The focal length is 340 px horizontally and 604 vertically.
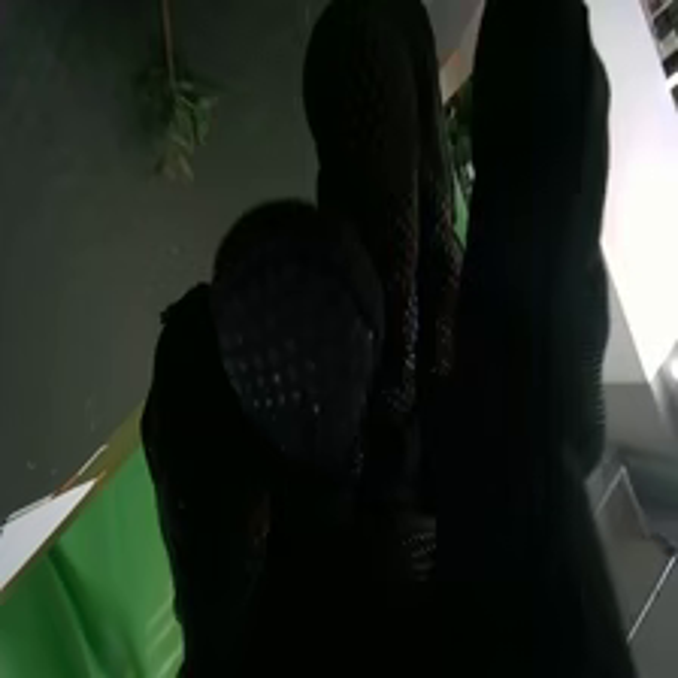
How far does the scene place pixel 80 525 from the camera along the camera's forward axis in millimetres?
1220

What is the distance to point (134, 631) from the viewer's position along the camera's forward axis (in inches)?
48.15

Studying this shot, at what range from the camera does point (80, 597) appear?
3.985ft

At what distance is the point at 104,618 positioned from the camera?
3.992 ft

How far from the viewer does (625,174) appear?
218.5cm

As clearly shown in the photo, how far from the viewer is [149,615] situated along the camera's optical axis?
48.43 inches

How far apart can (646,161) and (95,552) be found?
321.3 centimetres

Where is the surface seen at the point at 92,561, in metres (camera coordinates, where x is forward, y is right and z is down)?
(1.220, -0.901, 0.456)

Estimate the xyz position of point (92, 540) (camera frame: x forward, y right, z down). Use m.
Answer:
(1.222, -0.902, 0.414)

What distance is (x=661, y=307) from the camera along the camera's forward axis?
7.216 feet

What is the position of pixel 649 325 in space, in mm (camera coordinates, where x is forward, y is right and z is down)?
(2199, 1993, -41)

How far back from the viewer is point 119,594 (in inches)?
48.18

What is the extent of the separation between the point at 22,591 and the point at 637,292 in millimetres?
3258

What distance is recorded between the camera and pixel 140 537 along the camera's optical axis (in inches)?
48.69
